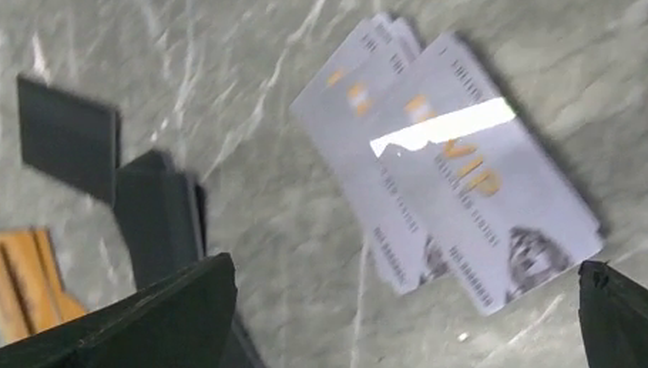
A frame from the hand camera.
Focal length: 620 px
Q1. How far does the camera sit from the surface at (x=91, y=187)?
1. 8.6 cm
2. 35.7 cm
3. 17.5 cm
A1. 2.

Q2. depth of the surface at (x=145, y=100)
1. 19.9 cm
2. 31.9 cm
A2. 2.

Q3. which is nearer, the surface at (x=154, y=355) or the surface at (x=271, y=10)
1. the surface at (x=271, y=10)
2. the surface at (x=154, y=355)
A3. 2.

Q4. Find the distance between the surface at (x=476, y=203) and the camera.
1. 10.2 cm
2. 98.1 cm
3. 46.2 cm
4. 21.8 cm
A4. 4.

